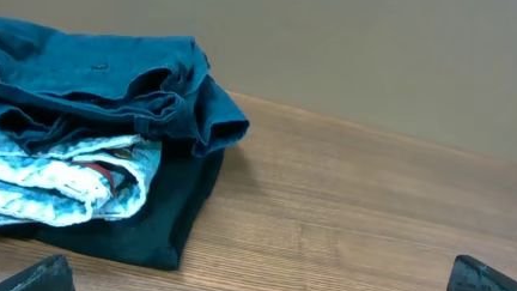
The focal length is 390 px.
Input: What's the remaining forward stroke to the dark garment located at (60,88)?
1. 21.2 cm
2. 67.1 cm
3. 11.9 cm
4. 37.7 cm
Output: 1. 21.2 cm
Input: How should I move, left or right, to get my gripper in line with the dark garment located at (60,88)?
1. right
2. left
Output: 2. left
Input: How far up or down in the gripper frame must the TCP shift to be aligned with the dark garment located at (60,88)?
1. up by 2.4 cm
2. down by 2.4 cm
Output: 2. down by 2.4 cm
